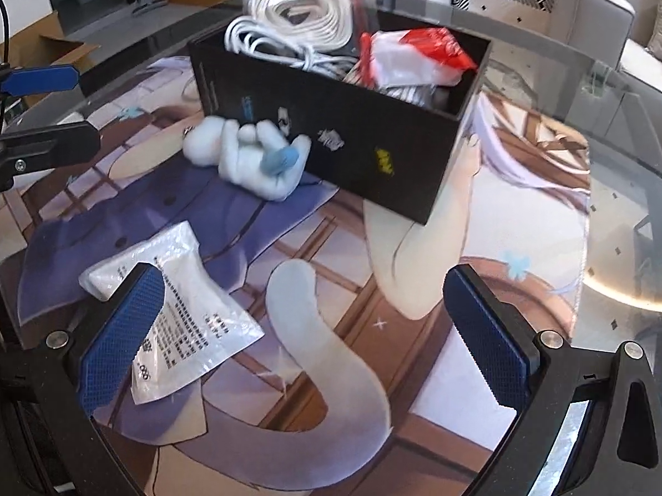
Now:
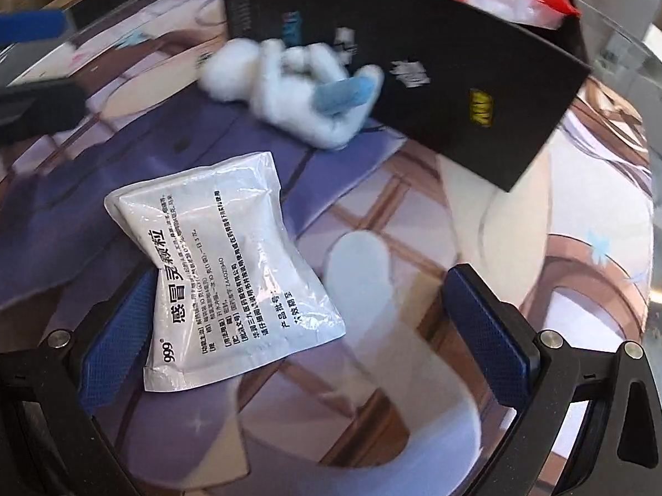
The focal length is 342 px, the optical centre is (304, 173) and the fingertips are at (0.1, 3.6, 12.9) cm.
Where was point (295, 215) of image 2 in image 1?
[248, 249]
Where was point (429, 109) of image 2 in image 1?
[350, 165]
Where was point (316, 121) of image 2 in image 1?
[263, 180]
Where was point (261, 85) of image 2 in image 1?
[224, 155]
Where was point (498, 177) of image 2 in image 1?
[413, 213]
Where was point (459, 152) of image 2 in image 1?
[380, 196]
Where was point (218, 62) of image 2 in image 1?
[194, 136]
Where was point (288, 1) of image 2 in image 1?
[244, 87]
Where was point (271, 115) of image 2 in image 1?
[232, 177]
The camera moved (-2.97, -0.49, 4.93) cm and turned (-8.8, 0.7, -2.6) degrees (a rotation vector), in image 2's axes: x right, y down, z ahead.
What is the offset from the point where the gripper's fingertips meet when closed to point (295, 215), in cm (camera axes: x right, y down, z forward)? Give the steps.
Match in image 1: (248, 249)
Lens distortion: small
With the camera's turn undone = (248, 249) rotated by (8.8, -0.7, 2.6) degrees = (243, 193)
Disparity in x = 243 - 295 = -52 px
Pixels from centre = 243 - 304 = -61 px
Depth = (focal length * move right - pixels from centre * move ahead) / disparity = (342 * (-2.97) - (-61) * 4.93) / (-52) = (-1015.74 - (-300.73)) / (-52) = -715.01 / (-52) = 13.8 cm
Right of the camera = (x - centre x) * depth / focal length = (295 - 304) * 13.8 / 342 = -0.4 cm
Down from the camera = (y - centre y) * depth / focal length = (215 - 173) * 13.8 / 342 = 1.7 cm
From the fingertips = (right, down, depth) - fingertips = (-0.4, 1.7, 13.8) - (0.1, 3.6, 12.9) = (-0.5, -1.9, 0.9) cm
Between the fingers? maybe
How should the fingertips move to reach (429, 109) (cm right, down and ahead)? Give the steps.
Match in image 1: (350, 165)
Lens distortion: too large to triangulate
Estimated depth: about 13.8 cm
Right of the camera: about 5.4 cm
Down from the camera: about -2.7 cm
From the fingertips = (right, down, depth) - fingertips = (5.4, -2.7, 13.8) - (0.1, 3.6, 12.9) = (5.3, -6.3, 0.9) cm
Between the fingers? no
